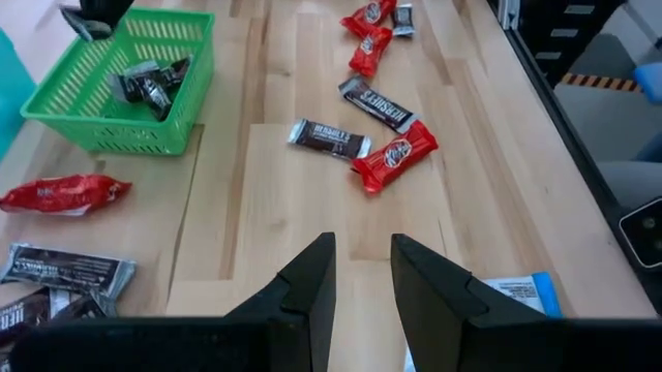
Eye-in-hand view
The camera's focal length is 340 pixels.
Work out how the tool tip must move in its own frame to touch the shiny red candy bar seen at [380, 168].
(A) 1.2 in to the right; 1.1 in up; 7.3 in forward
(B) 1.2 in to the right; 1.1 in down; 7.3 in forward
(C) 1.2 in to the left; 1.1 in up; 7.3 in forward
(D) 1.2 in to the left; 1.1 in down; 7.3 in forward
B

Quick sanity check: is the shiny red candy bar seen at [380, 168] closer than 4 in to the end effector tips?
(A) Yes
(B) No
B

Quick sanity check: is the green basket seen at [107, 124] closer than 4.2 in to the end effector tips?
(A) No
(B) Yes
A

